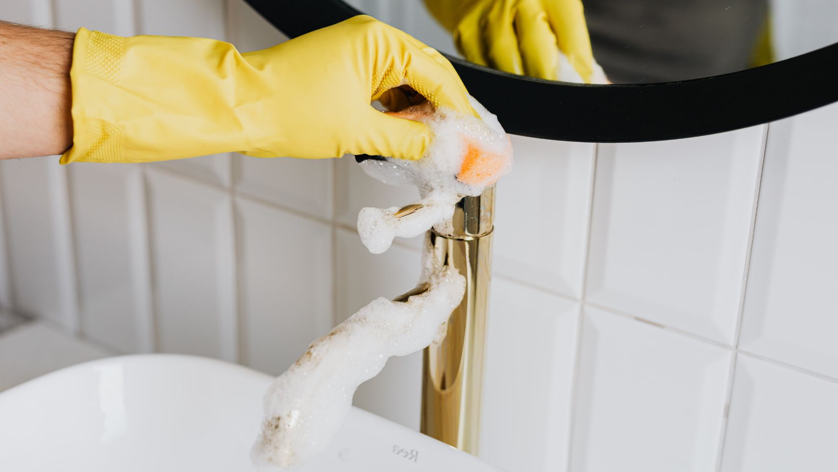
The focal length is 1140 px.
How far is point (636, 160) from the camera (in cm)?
79.5
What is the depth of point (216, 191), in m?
1.074
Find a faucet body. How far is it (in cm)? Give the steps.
Location: (461, 332)
Edge pixels: (448, 442), (476, 196)
Span in the image = √((476 - 448)² + (442 - 196)²) = 248 px
Real span ≈ 17.0 cm
Depth = focal length × real span / span in the image = 1140 × 17.0 / 248 = 78.1 cm
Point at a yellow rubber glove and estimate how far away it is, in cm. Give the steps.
Location: (252, 96)
Edge pixels: (75, 102), (463, 89)
Span in the image = √((463 - 75)² + (102 - 89)²) = 388 px
Real span ≈ 23.8 cm
Depth = focal length × real span / span in the image = 1140 × 23.8 / 388 = 69.9 cm
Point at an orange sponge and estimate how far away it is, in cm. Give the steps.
Location: (473, 152)
Edge pixels: (407, 107), (498, 178)
Span in the image = √((498 - 407)² + (178 - 107)²) = 115 px
Real span ≈ 7.3 cm
Depth = focal length × real span / span in the image = 1140 × 7.3 / 115 = 72.4 cm
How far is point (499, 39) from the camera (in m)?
0.800
